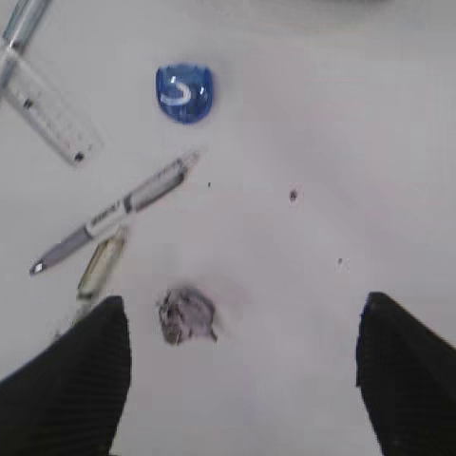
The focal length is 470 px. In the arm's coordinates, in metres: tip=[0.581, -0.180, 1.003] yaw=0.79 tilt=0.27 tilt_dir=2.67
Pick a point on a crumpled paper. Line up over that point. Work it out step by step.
Crumpled paper: at (186, 315)
Where the gripper would land: (260, 196)
Gap right in the picture ≈ -0.048 m
Gap up in the picture ≈ -0.077 m
Picture right, in the arm's axes = (cos(yaw), sin(yaw)) = (cos(0.79), sin(0.79)) = (0.704, 0.710)
Picture up, in the arm's axes = (-sin(yaw), cos(yaw)) = (-0.710, 0.704)
Move = gap right × picture right + gap up × picture up = -0.048 × (0.704, 0.710) + (-0.077) × (-0.710, 0.704) = (0.021, -0.088) m
Target = tip + move = (0.581, -0.180) + (0.021, -0.088) = (0.602, -0.268) m
Distance to move = √(0.021² + (-0.088)²) = 0.090 m
Lined up before moving (within 0.02 m)? 0.090 ≥ 0.02, so no
